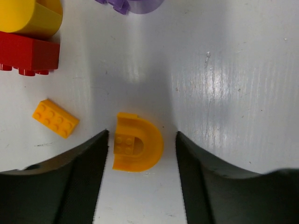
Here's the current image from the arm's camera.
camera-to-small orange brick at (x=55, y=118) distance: 14 centimeters.
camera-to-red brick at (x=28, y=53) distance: 11 centimeters.
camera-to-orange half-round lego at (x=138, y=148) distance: 15 centimeters.
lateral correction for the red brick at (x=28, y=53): Left 7 centimeters.
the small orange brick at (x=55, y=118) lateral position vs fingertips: Left 7 centimeters.
